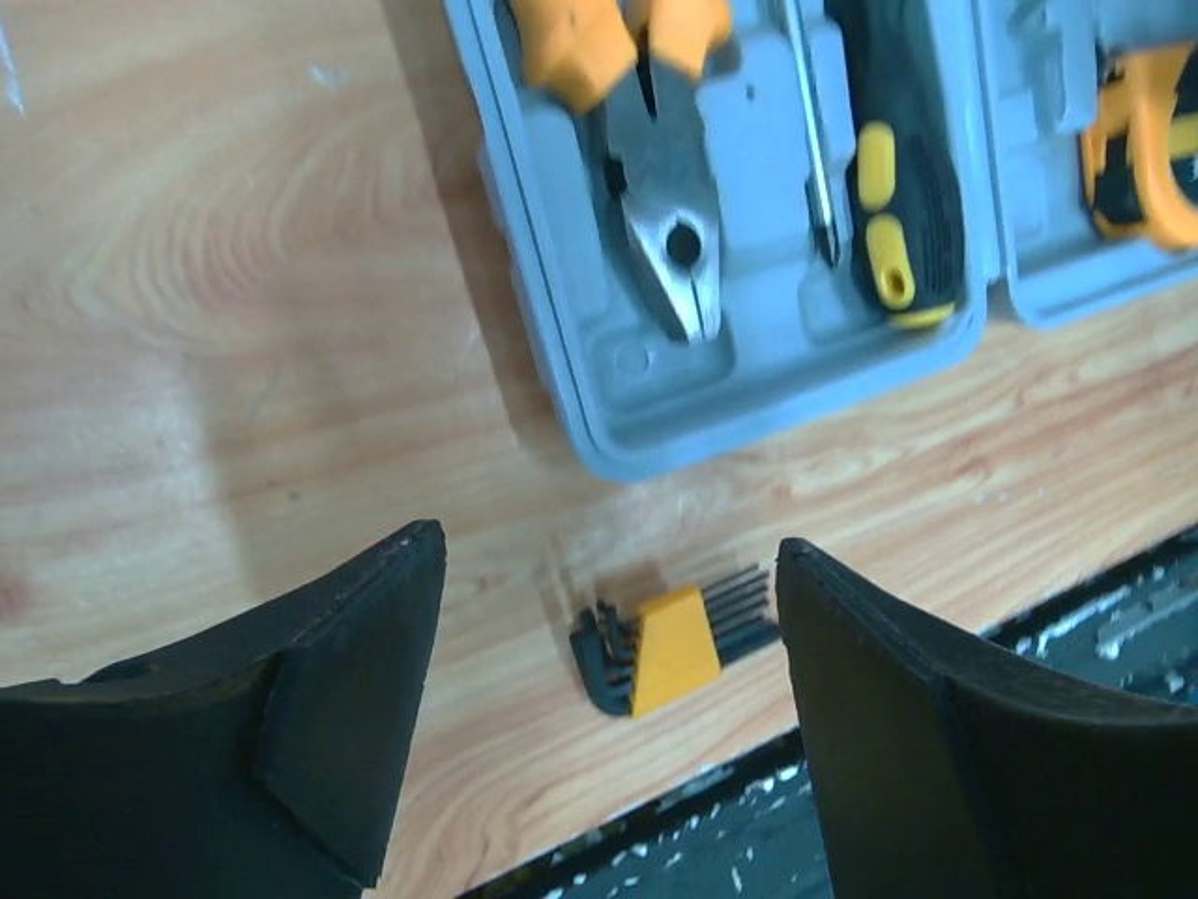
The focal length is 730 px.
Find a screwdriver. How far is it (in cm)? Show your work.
Pixel: (905, 188)
Endpoints: (850, 167), (949, 157)
Span in pixels = √((949 − 850)² + (167 − 157)²) = 100 px
Physical span ≈ 2.4 cm
Distance from the camera = focal length × physical span ÷ span in pixels = 730 × 2.4 ÷ 100 = 17.5 cm
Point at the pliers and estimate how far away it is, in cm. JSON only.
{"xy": [622, 73], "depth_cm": 14.9}
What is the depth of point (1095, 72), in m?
0.203
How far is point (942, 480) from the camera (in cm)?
22.8
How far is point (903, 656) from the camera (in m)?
0.085
